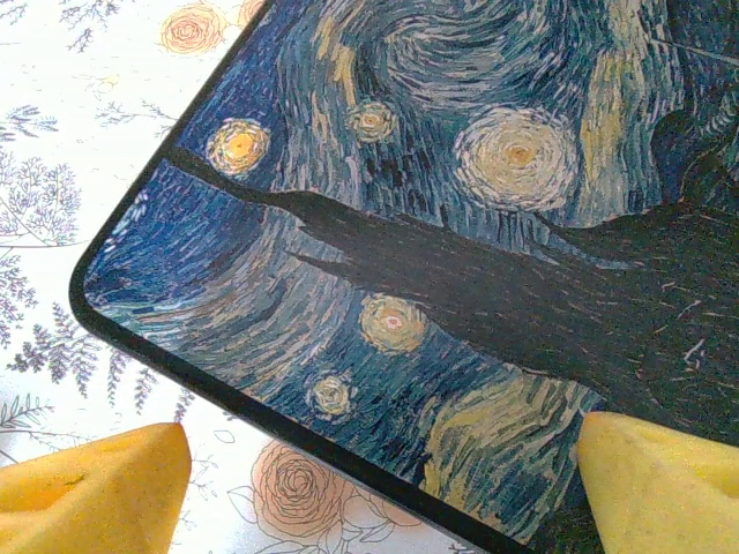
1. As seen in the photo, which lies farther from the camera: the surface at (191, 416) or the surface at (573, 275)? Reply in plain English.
Between the surface at (191, 416) and the surface at (573, 275), the object deeper in the scene is the surface at (191, 416).
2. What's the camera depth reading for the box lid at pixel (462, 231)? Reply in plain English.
The box lid at pixel (462, 231) is at a depth of 116 millimeters.
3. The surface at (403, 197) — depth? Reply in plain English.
The camera is separated from the surface at (403, 197) by 119 millimeters.
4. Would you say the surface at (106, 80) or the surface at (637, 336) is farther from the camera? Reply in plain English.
Of the surface at (106, 80) and the surface at (637, 336), the more distant from the viewpoint is the surface at (106, 80).
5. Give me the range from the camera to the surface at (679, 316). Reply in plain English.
In camera coordinates, the surface at (679, 316) has a depth of 108 millimeters.
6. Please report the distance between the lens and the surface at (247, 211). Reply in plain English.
In this image, the depth of the surface at (247, 211) is roughly 119 millimeters.
